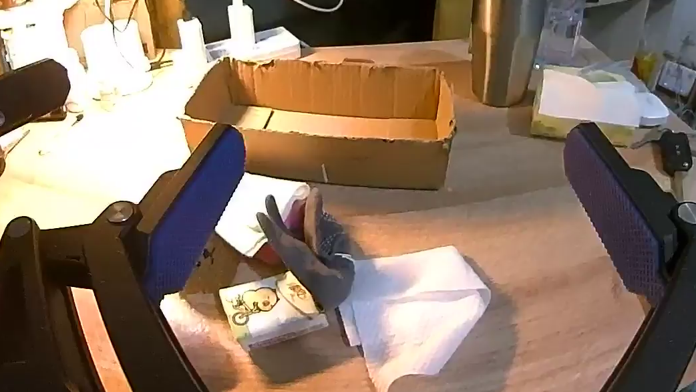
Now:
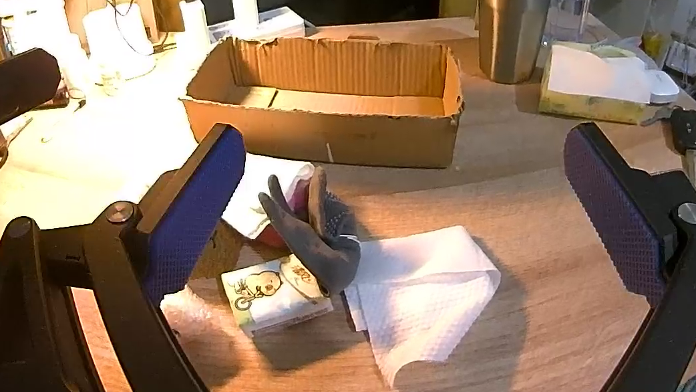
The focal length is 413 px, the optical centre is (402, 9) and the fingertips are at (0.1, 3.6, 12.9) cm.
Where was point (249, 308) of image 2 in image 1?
[246, 322]
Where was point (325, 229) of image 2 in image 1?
[320, 247]
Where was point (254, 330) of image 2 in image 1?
[251, 343]
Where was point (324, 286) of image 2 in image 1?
[319, 302]
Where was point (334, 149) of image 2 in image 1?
[329, 170]
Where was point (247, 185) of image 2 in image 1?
[244, 204]
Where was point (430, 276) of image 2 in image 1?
[422, 294]
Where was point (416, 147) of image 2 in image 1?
[409, 169]
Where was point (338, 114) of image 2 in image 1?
[333, 137]
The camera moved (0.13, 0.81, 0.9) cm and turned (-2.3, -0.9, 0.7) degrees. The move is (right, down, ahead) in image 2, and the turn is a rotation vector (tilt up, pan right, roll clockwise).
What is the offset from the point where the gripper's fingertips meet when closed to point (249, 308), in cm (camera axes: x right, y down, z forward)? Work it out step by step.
Same point in image 1: (246, 322)
Lens distortion: too large to triangulate
Depth ≈ 19.9 cm
Right of the camera ≈ -9.8 cm
Down from the camera ≈ 19.1 cm
Offset = (right, down, depth) − fingertips = (-9.8, 19.1, 19.9) − (0.1, 3.6, 12.9) = (-9.9, 15.5, 7.0) cm
Between the fingers? no
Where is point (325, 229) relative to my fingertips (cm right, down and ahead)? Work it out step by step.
Same point in image 1: (320, 247)
Lens distortion: too large to triangulate
Depth ≈ 25.3 cm
Right of the camera ≈ -5.3 cm
Down from the camera ≈ 15.2 cm
Offset = (right, down, depth) − fingertips = (-5.3, 15.2, 25.3) − (0.1, 3.6, 12.9) = (-5.4, 11.6, 12.4) cm
Between the fingers? no
